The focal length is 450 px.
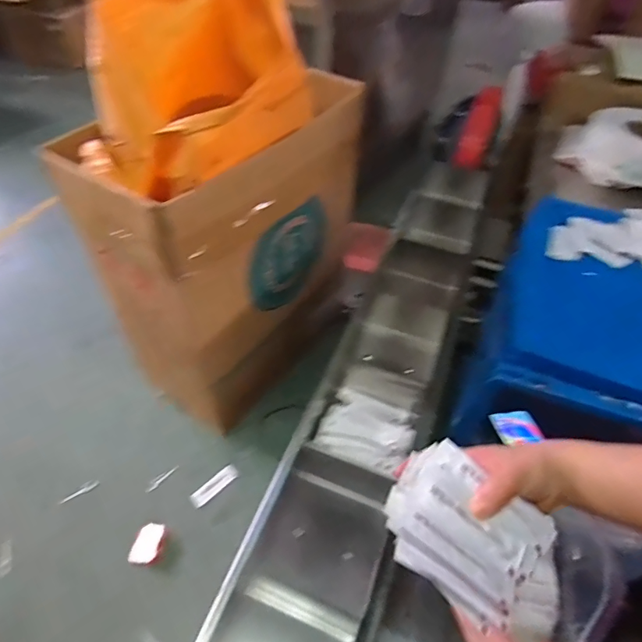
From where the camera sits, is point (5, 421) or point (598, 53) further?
point (598, 53)

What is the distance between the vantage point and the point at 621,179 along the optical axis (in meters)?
0.971

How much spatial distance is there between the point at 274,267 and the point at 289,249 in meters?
0.046

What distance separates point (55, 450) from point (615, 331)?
1120 millimetres

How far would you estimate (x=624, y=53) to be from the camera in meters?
1.267

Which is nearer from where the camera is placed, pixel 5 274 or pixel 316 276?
pixel 316 276

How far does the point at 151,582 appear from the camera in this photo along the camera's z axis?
760mm

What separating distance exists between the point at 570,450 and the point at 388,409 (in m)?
0.308

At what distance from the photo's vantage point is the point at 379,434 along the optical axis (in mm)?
621

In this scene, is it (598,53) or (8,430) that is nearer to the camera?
(8,430)

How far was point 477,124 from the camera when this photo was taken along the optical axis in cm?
138.6

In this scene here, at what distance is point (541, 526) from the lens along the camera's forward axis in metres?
0.376

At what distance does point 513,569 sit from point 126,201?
1.862ft

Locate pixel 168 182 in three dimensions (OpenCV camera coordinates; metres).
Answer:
(-0.198, -0.178, 0.584)

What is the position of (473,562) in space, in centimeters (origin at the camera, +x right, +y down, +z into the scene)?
(11.4, 18.1, 33.9)

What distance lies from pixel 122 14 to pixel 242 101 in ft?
0.998

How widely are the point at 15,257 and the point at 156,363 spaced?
3.283 feet

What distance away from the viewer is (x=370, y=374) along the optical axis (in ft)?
2.353

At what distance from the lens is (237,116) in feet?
1.879

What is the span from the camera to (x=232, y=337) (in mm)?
1029

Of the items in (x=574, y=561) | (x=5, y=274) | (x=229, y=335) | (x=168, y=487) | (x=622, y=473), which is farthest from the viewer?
(x=5, y=274)

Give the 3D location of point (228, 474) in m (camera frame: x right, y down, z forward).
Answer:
(-0.188, 0.314, 0.908)

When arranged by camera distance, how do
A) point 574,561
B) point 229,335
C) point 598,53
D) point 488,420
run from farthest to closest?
1. point 598,53
2. point 229,335
3. point 488,420
4. point 574,561
